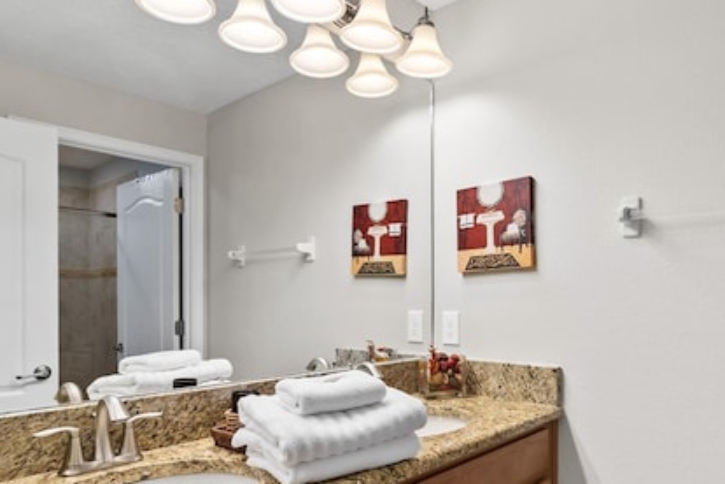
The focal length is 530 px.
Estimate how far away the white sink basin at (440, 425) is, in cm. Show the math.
Opposite edges: (416, 431), (465, 423)
True size ≈ 15.9 cm
Apparent size = √((465 - 416)² + (431 - 423)²) = 50 px
Distance from the camera = focal length × true size / apparent size = 530 × 15.9 / 50 = 168.5 cm
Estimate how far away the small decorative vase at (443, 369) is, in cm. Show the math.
Opposite edges: (433, 346), (433, 398)
True size ≈ 18.2 cm
Apparent size = 398 - 346 = 52 px
Distance from the camera = focal length × true size / apparent size = 530 × 18.2 / 52 = 185.5 cm
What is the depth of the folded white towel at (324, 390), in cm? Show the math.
Opposite edges: (278, 399), (386, 385)
True size ≈ 23.5 cm
Apparent size = √((386 - 278)² + (399 - 385)²) = 109 px
Distance from the camera = focal length × true size / apparent size = 530 × 23.5 / 109 = 114.3 cm
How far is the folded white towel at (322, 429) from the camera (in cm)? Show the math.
Opposite edges: (243, 425), (427, 414)
True size ≈ 37.4 cm
Apparent size = √((427 - 243)² + (425 - 414)²) = 184 px
Distance from the camera = focal length × true size / apparent size = 530 × 37.4 / 184 = 107.7 cm
